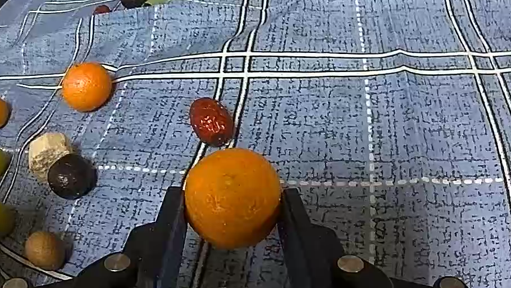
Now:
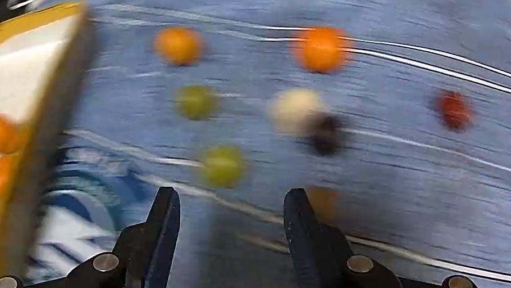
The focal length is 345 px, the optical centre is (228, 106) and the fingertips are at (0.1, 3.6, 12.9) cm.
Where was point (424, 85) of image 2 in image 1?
[186, 98]
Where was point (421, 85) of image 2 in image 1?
[182, 99]
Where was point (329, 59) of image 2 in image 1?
[85, 97]
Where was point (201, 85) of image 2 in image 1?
out of view
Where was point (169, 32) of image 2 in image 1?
out of view
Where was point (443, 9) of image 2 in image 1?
[238, 2]
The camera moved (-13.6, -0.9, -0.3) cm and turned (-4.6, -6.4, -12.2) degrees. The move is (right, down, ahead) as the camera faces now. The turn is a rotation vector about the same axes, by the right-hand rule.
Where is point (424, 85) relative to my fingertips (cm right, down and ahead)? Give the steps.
Same point in image 1: (186, 98)
Lens distortion: too large to triangulate
Estimated depth ≈ 21.3 cm
Right of the camera ≈ 13.7 cm
Down from the camera ≈ -1.5 cm
Offset = (right, down, depth) - fingertips = (13.7, -1.5, 21.3) - (0.1, 3.6, 12.9) = (13.6, -5.1, 8.4) cm
Is that point where the fingertips would close? no
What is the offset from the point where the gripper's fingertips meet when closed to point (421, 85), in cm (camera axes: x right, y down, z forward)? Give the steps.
Same point in image 1: (182, 99)
Lens distortion: too large to triangulate
Estimated depth ≈ 21.4 cm
Right of the camera ≈ 13.4 cm
Down from the camera ≈ -1.5 cm
Offset = (right, down, depth) - fingertips = (13.4, -1.5, 21.4) - (0.1, 3.6, 12.9) = (13.3, -5.1, 8.5) cm
Is that point where the fingertips would close? no
